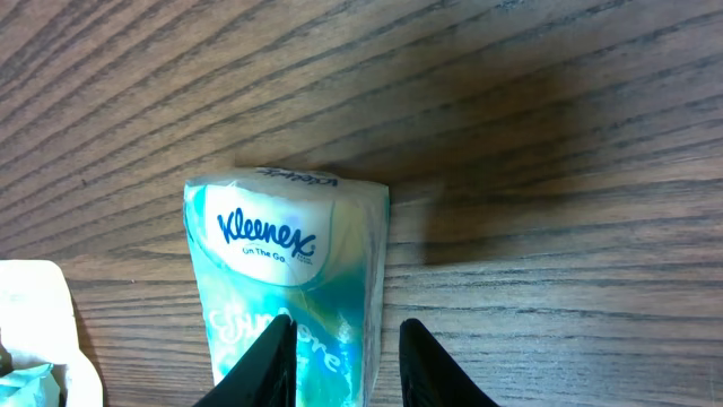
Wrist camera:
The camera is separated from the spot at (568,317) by 10.2 cm.
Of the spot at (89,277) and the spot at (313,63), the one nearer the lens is the spot at (313,63).
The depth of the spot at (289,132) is 10.9 cm.
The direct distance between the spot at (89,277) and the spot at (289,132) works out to 12.5 cm.
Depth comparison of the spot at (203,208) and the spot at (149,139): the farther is the spot at (149,139).
